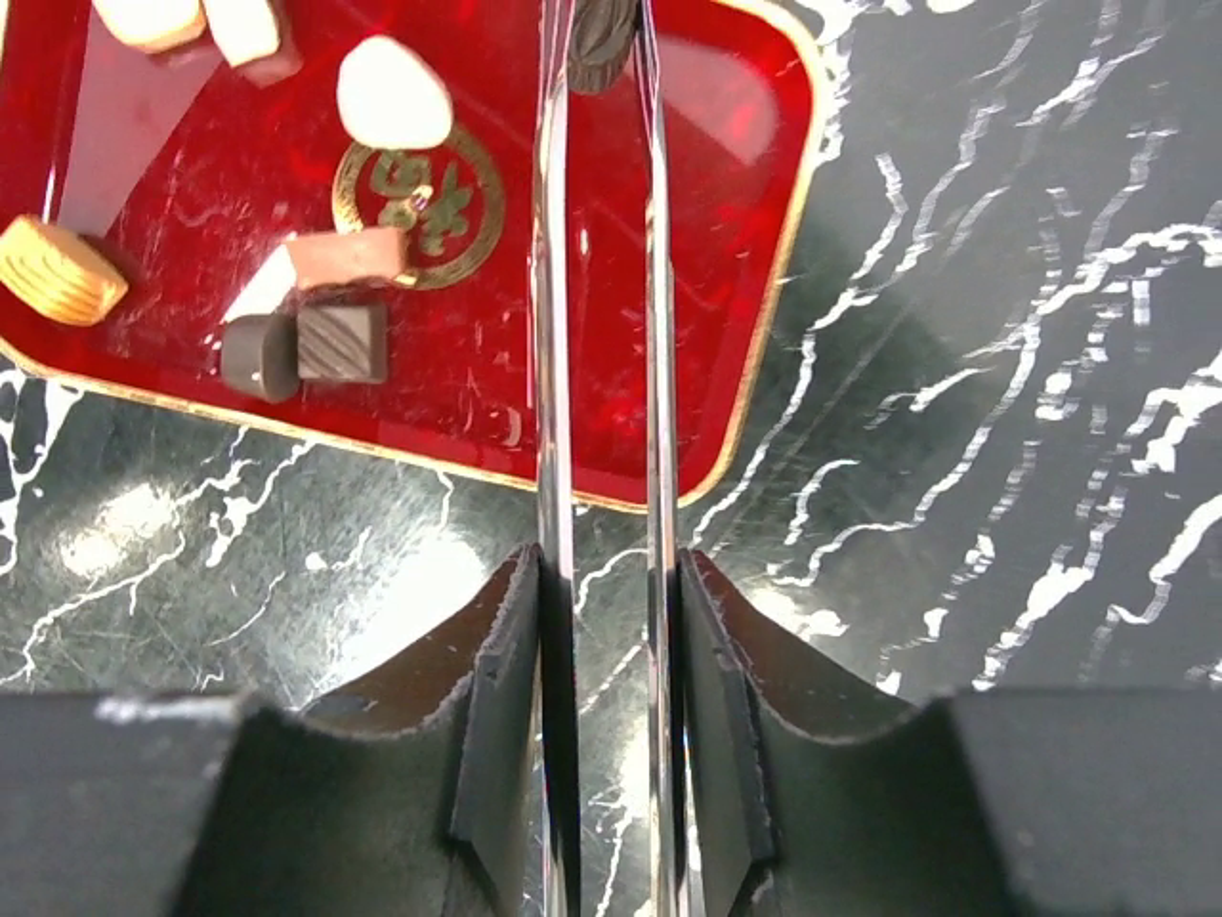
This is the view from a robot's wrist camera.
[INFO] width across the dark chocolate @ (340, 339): 26 millimetres
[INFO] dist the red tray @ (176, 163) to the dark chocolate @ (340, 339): 77 millimetres
